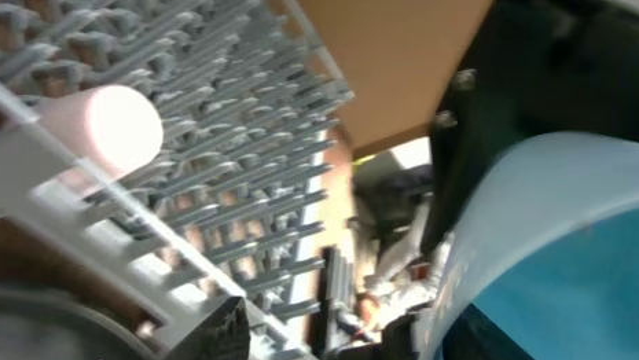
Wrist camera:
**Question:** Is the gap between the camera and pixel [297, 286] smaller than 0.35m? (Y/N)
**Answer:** N

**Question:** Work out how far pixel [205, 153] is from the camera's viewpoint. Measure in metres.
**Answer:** 0.494m

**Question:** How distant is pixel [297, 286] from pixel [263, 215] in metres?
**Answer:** 0.094m

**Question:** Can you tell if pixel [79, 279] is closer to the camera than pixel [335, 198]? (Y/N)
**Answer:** Y

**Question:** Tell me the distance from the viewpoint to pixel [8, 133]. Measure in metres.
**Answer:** 0.252m

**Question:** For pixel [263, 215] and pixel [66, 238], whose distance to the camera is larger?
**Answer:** Pixel [263, 215]

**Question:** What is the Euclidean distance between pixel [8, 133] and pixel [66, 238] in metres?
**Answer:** 0.085m

